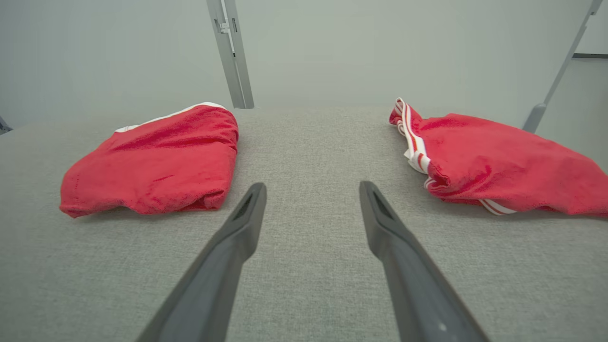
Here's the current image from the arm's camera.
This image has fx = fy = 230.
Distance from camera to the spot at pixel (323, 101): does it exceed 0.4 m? Yes
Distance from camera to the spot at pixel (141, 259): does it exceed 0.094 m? Yes
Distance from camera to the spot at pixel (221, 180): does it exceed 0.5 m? No
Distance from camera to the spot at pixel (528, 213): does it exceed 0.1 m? Yes
